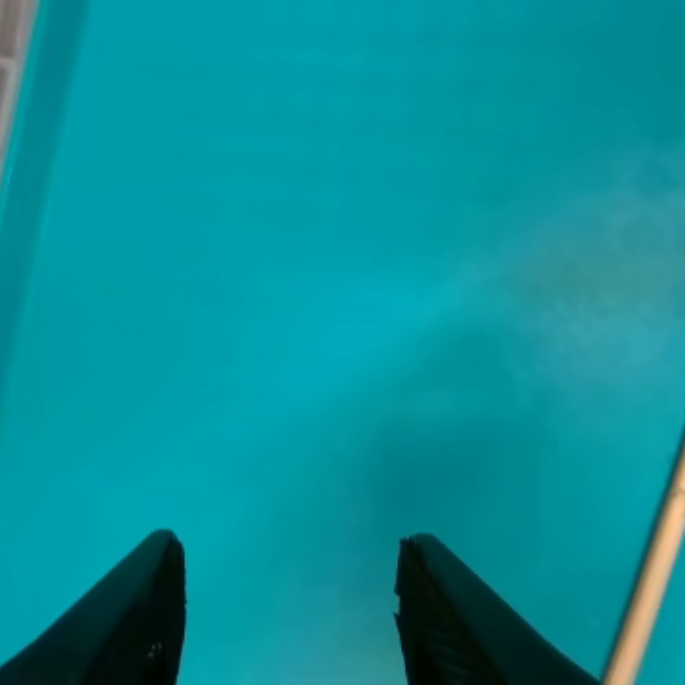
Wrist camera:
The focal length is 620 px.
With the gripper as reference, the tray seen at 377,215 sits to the right.
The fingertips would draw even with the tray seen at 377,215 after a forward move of 150 millimeters.
